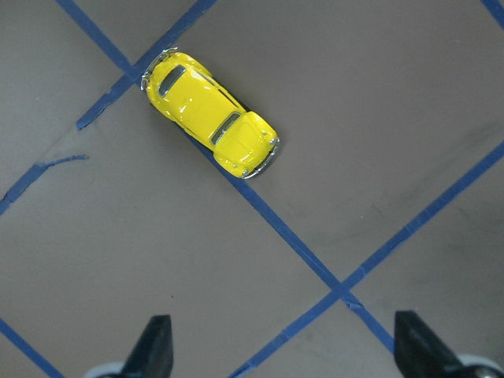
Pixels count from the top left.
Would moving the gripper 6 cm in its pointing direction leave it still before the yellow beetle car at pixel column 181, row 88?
yes
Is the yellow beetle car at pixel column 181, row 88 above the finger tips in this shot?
Yes.
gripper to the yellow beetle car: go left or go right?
Hmm, left.
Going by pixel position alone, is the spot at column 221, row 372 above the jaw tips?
No.
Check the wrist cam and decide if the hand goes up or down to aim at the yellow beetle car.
It's up.
